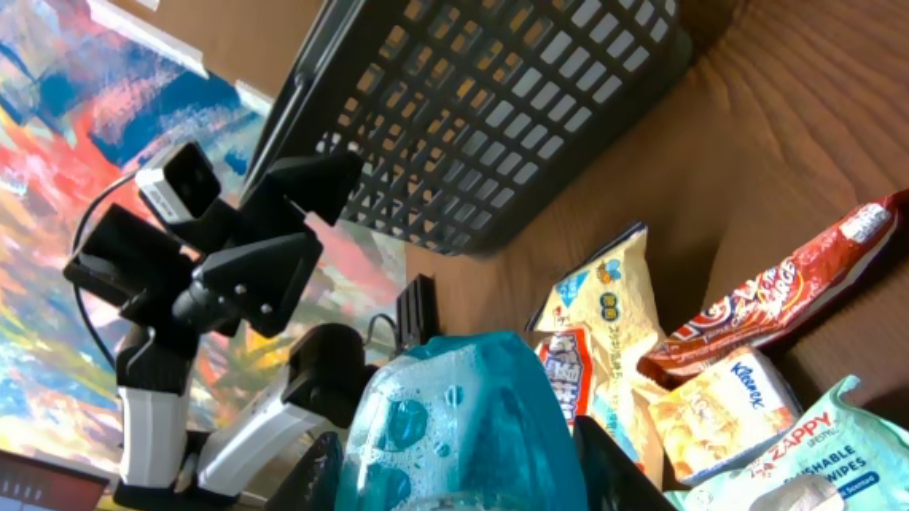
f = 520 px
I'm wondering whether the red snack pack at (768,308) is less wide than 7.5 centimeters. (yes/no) Yes.
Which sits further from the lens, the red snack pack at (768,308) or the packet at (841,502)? The red snack pack is farther.
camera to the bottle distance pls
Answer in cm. That's 6.8 centimeters.
